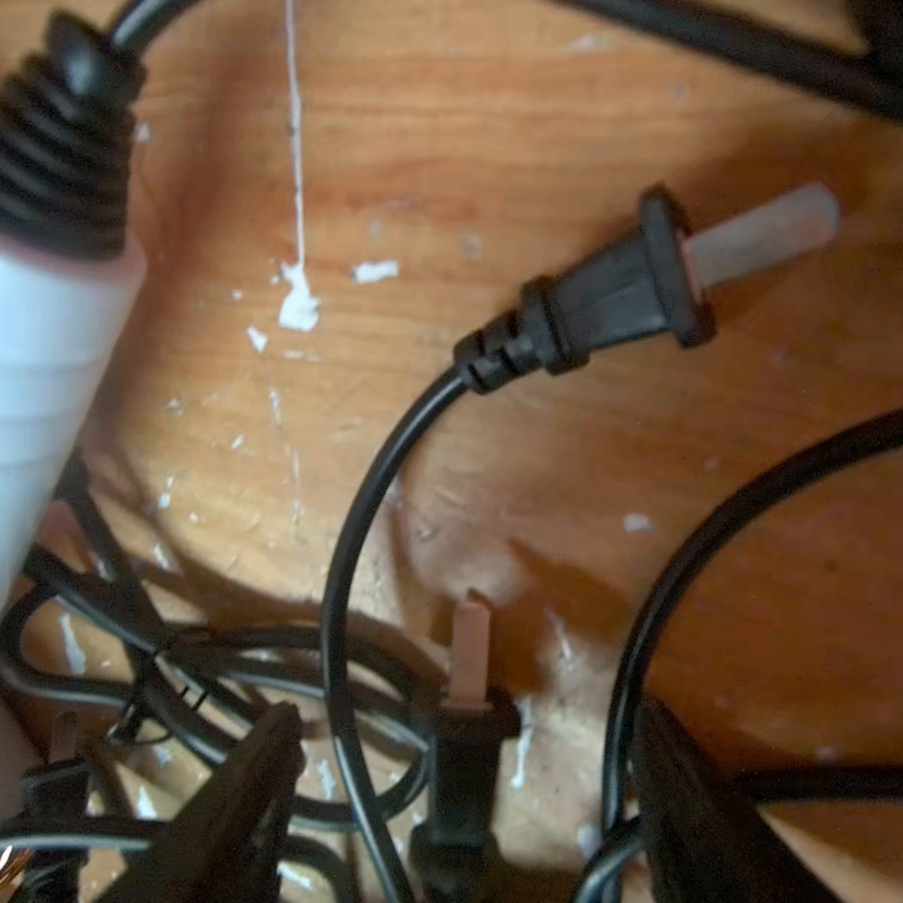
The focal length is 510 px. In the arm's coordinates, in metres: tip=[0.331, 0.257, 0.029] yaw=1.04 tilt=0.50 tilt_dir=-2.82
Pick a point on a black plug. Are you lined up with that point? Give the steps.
Black plug: pixel (630, 296)
Going straight down, the gripper lands at: (483, 707)
Offset right in the image ≈ 0.025 m
Offset up in the image ≈ 0.074 m
Image right, in the arm's axes = (cos(yaw), sin(yaw)) = (cos(1.04), sin(1.04)) = (0.506, 0.862)
Image up, in the arm's axes = (-sin(yaw), cos(yaw)) = (-0.862, 0.506)
Move = offset right * image right + offset up * image up = 0.025 * (0.506, 0.862) + 0.074 * (-0.862, 0.506) = (-0.051, 0.059) m
Goal = tip + move = (0.331, 0.257) + (-0.051, 0.059) = (0.280, 0.316) m
Length of the move = sqrt((-0.051)^2 + 0.059^2) = 0.078 m
Lined up (within 0.02 m)? 0.078 >= 0.02, so no
